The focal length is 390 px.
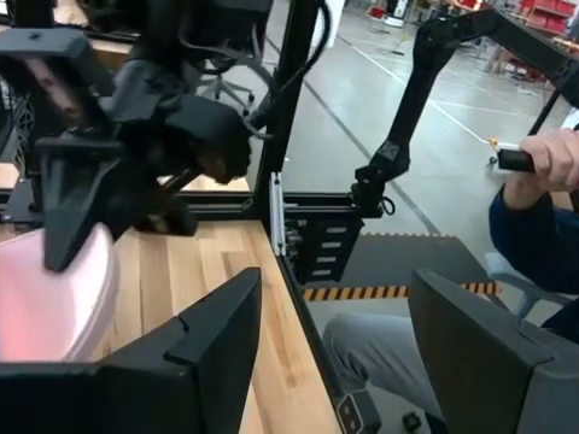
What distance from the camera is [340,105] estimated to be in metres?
4.189

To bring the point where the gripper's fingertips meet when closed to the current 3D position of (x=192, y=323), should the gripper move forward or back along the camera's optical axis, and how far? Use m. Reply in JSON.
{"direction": "back", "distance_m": 0.038}

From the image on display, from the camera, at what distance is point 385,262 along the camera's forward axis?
2141mm

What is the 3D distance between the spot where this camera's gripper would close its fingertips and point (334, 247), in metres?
0.790

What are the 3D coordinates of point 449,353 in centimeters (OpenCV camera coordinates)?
(3.4, 2.9, 8.1)

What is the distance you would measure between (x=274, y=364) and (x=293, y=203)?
0.389 meters

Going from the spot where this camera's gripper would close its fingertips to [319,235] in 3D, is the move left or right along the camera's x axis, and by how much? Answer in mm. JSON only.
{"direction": "right", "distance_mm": 51}

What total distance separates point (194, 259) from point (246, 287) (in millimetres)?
605

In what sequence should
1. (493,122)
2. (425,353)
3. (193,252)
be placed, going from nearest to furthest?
(425,353), (193,252), (493,122)

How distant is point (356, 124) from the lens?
3813mm

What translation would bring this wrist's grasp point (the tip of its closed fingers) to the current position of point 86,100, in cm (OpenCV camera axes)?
(-14.2, -9.3, 14.0)

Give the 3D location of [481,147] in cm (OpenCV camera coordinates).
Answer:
(207.1, -74.6, 410.2)

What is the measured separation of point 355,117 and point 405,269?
7.386 feet

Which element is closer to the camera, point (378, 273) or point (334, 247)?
point (334, 247)

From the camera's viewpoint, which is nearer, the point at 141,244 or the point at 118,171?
the point at 118,171

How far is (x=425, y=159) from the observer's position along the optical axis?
3520 mm

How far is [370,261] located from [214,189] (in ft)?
4.819

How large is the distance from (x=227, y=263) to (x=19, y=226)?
333mm

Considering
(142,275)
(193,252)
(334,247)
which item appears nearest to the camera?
(142,275)

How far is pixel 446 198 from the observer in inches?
118.18

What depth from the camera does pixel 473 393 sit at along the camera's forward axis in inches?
2.84

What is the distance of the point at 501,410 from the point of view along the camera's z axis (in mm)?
63

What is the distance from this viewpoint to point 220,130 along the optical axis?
26.4 cm

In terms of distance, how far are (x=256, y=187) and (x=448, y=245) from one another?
198.8cm

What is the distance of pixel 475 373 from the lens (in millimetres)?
71

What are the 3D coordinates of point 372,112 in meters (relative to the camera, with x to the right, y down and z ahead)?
(0.899, -1.129, 4.205)

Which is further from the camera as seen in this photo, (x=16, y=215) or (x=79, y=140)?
(x=16, y=215)
